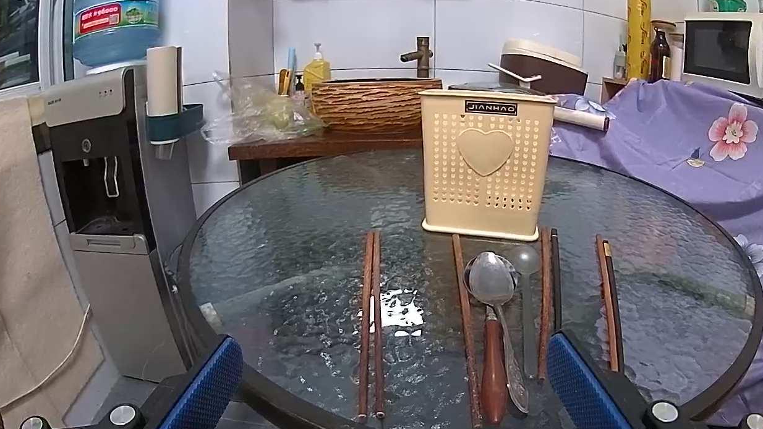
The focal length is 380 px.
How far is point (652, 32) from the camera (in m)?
1.03
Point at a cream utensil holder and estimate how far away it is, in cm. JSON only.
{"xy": [487, 143], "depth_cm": 37.5}
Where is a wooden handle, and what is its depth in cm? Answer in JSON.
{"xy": [494, 374], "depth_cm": 21.3}
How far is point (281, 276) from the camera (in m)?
0.35
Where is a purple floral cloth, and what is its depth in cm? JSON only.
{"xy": [697, 151], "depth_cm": 74.8}
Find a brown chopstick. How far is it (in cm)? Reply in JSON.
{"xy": [456, 240], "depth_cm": 39.9}
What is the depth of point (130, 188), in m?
0.76
